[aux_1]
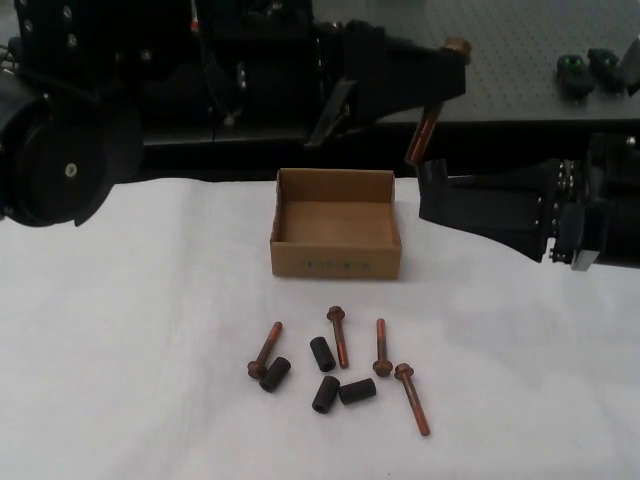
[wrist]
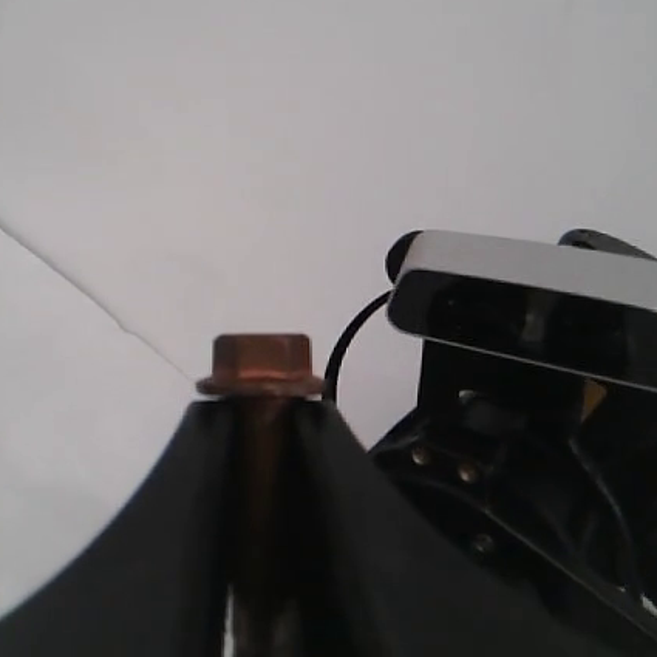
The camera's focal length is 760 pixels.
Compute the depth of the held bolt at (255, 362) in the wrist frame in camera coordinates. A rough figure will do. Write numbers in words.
Eleven centimetres.
